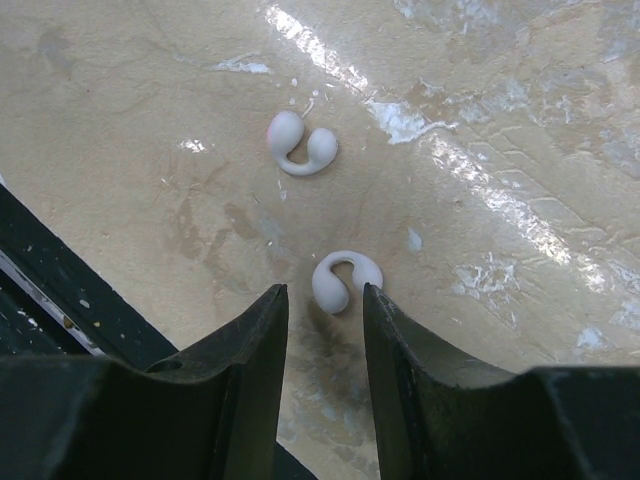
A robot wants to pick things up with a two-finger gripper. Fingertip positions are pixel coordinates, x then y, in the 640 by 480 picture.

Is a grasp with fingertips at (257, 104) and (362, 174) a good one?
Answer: Yes

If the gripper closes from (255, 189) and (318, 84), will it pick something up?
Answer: Yes

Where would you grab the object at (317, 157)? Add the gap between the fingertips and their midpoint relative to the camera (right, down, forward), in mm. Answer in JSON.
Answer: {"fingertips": [[255, 121], [355, 175]], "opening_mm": 47, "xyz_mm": [-10, -40, 159]}

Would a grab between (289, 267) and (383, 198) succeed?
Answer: No

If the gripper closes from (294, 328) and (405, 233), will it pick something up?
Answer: Yes

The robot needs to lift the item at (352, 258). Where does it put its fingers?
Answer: [[301, 315], [387, 236]]

